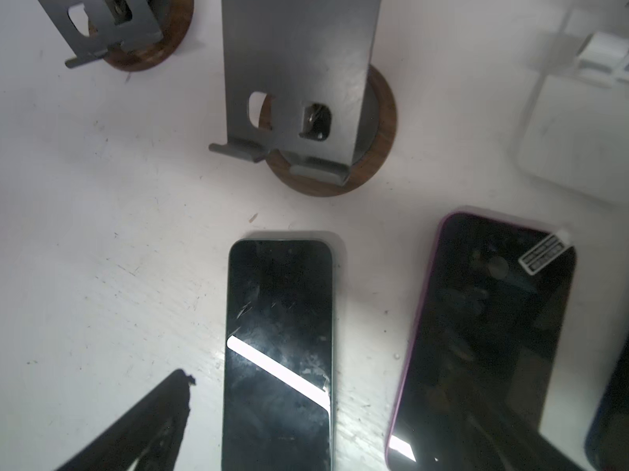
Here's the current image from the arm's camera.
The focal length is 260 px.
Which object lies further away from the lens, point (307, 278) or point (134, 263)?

point (134, 263)

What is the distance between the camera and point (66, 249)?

approx. 0.216 m

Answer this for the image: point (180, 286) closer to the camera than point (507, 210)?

no

